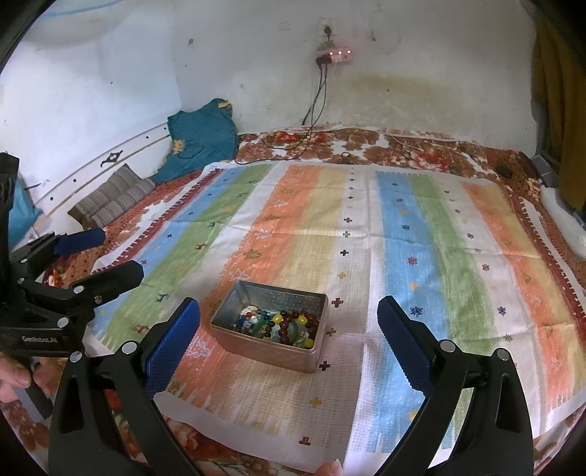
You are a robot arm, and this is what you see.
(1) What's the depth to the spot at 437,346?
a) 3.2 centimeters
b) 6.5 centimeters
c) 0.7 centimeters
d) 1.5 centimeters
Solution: b
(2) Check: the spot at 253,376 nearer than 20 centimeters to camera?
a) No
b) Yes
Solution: a
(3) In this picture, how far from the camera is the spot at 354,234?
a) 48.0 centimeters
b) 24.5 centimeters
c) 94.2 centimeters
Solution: a
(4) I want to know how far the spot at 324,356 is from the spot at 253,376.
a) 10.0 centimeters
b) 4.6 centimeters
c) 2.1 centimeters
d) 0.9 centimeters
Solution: a
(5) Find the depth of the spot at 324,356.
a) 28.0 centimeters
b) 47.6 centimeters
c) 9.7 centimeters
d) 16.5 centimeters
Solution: a
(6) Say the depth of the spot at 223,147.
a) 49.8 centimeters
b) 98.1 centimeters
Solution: b
